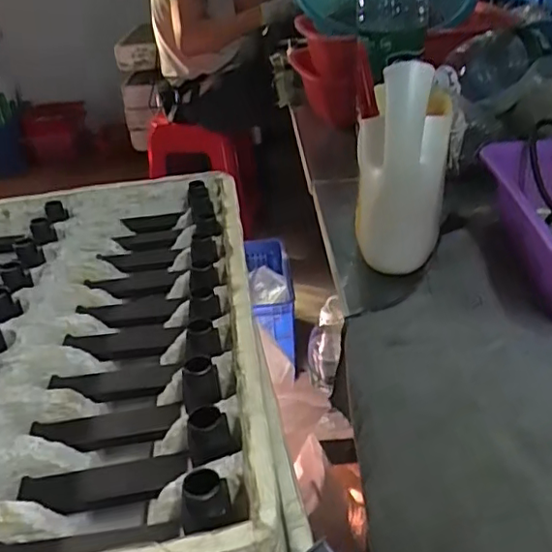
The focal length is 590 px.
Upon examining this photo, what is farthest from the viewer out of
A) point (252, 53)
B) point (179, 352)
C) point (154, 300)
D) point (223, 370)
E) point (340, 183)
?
point (252, 53)

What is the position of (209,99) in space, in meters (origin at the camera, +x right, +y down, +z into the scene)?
(-0.196, -0.523, 1.738)

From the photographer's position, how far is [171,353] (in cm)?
44.6

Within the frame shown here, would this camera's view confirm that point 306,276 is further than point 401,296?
Yes

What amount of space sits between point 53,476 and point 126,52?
179.9cm

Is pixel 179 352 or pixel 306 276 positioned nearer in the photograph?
pixel 179 352

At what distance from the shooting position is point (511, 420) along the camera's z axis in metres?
0.425

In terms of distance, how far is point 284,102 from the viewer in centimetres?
110.6

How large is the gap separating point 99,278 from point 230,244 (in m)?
0.130

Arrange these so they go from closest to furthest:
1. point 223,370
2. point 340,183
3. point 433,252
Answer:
point 223,370, point 433,252, point 340,183

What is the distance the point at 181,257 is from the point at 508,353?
0.308m

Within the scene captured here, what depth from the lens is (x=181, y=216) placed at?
0.644m

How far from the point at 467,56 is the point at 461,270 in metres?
0.400

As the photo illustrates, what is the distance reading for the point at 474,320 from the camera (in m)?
0.530

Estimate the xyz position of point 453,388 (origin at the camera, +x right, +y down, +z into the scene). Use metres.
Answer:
(0.137, 0.087, 0.454)

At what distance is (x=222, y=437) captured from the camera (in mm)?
338

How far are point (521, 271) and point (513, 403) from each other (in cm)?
17.0

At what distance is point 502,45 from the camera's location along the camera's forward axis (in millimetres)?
876

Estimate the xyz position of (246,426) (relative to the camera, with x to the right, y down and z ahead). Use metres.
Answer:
(-0.017, 0.086, 0.333)

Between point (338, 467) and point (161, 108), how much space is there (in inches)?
47.14

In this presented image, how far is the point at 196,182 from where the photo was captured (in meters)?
0.639

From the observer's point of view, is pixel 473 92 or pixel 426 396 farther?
pixel 473 92

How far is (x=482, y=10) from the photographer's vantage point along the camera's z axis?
3.252ft
